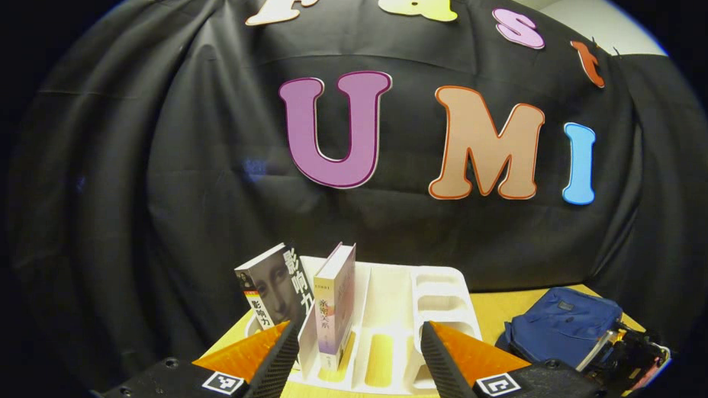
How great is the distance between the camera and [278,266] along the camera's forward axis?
1.186 ft

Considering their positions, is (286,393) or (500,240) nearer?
(286,393)

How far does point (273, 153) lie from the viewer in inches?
22.64

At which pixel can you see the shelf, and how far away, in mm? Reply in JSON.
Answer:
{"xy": [439, 296], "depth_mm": 359}

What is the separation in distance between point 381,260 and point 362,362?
0.326 metres

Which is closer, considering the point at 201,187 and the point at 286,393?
the point at 286,393

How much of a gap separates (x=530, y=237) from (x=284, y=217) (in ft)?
2.272

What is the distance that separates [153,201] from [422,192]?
26.27 inches

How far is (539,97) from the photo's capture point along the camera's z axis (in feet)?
1.496

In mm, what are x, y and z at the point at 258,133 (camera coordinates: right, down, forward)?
(-238, -189, 555)

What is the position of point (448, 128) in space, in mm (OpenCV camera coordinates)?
(210, -185, 503)

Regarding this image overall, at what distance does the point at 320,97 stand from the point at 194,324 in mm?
770

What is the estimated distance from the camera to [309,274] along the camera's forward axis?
18.22 inches

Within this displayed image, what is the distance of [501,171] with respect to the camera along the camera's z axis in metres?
0.521

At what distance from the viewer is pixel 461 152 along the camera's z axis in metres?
0.516

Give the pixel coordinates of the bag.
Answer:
(561, 326)

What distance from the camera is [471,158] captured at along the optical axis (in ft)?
1.696

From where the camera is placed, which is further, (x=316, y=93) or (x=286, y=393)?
(x=316, y=93)

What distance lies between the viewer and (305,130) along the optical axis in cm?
55.0
